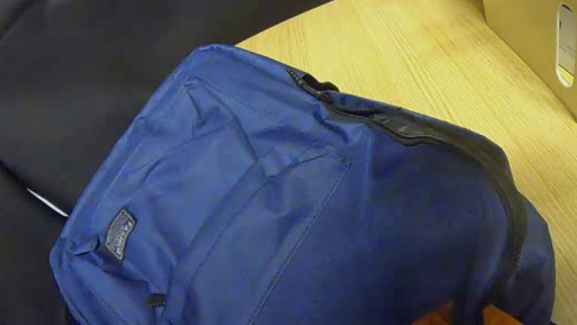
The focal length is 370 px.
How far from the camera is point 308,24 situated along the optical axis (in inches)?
22.85

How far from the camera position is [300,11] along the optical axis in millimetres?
613

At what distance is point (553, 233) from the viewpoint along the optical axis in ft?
0.616

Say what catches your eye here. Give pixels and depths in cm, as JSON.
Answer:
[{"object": "blue schoolbag", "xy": [266, 233], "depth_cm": 25.3}]

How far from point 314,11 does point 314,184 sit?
18.32 inches

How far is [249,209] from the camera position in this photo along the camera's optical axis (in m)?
0.268

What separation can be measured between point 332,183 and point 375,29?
32.8 centimetres

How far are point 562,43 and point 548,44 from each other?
0.021 metres

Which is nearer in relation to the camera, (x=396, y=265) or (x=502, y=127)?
(x=396, y=265)

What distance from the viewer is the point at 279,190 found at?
0.268 meters

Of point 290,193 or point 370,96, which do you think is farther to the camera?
point 370,96

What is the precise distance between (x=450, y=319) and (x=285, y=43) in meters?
0.545

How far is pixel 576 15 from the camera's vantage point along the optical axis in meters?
0.163

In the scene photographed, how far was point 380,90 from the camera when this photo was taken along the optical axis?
376 mm

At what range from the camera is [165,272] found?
0.280 meters

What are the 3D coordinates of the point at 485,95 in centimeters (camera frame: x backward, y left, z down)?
(-29.7, -18.2, -7.5)

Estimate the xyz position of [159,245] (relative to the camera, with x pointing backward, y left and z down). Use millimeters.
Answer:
(-296, 120, 77)

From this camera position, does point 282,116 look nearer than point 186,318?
No
